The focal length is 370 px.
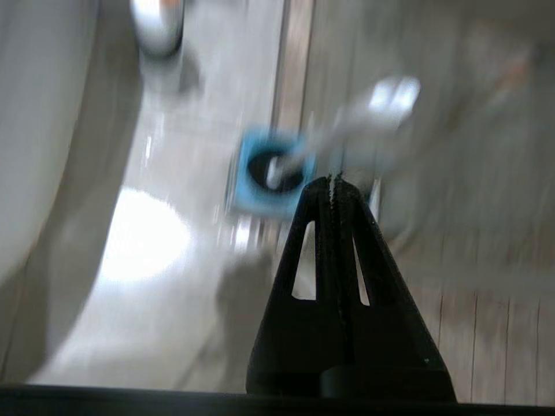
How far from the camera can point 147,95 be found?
2.065ft

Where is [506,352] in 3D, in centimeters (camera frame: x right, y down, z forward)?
(46.7, 29.6, 73.1)

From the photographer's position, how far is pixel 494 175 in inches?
30.15

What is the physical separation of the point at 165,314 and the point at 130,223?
0.15 metres

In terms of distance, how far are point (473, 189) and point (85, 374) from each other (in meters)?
0.77

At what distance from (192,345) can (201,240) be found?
170 millimetres

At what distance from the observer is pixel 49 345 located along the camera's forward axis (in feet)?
1.82

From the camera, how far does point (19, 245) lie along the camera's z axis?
0.53 m

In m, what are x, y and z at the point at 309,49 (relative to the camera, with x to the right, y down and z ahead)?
(0.057, -0.281, 0.652)

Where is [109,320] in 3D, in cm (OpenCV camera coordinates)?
(-25.7, 17.2, 57.5)

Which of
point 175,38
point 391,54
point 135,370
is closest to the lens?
point 175,38

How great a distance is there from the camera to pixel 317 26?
66.6 centimetres

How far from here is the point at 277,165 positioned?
48.9 centimetres

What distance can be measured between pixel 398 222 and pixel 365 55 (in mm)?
324

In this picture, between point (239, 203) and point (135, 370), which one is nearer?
point (239, 203)

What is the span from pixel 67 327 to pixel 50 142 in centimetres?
27.2

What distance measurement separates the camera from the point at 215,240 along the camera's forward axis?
0.63 meters

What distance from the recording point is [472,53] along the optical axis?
2.583ft

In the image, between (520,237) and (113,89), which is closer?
(113,89)

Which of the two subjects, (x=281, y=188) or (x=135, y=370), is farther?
(x=135, y=370)

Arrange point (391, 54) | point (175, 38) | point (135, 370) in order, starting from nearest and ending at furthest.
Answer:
point (175, 38)
point (135, 370)
point (391, 54)

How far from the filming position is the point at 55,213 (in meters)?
0.57

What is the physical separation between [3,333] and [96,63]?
43.5cm
